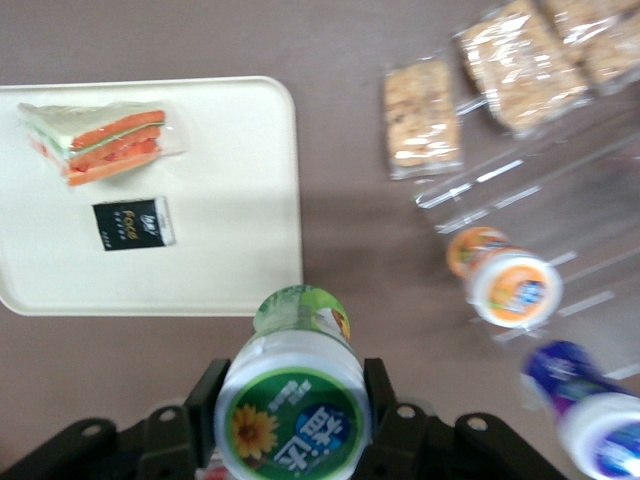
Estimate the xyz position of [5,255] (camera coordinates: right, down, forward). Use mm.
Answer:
(-392, 18, 469)

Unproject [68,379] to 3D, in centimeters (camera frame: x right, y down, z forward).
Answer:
(-34.8, 18.9, 51.9)

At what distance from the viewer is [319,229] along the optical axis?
0.439 meters

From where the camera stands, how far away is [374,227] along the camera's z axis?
43.4 centimetres

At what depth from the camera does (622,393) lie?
0.237 meters

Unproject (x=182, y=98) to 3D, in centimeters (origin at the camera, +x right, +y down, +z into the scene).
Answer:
(-14.9, -15.0, 40.3)

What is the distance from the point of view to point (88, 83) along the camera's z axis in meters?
0.401

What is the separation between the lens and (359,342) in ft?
1.570

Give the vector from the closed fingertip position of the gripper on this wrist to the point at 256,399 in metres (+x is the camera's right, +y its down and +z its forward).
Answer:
(-0.012, -0.002, -0.030)

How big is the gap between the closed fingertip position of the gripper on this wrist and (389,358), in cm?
35.4

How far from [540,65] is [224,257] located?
374 mm

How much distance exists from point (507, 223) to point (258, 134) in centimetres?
28.8

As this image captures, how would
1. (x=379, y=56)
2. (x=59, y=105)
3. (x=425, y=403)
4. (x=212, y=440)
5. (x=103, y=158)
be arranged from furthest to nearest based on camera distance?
(x=425, y=403) → (x=59, y=105) → (x=379, y=56) → (x=103, y=158) → (x=212, y=440)

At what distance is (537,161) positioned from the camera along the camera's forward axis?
40.3 centimetres

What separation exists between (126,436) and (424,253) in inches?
14.89

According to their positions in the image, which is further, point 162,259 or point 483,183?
point 162,259

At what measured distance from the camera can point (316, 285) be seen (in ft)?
1.506

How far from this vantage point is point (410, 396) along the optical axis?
498 millimetres

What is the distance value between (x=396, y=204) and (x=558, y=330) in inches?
9.90

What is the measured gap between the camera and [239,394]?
12.4 centimetres

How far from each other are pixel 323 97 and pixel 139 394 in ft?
1.486

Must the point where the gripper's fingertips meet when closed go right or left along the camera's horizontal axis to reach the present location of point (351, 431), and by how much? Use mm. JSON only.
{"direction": "right", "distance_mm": 19}

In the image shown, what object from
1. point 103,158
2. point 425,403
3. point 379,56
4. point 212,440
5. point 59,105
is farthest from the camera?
point 425,403

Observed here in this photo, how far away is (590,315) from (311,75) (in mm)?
420

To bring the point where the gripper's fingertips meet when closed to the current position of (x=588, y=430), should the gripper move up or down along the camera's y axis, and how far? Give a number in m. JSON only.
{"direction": "down", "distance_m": 0.061}

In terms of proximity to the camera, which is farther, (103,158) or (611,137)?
(611,137)
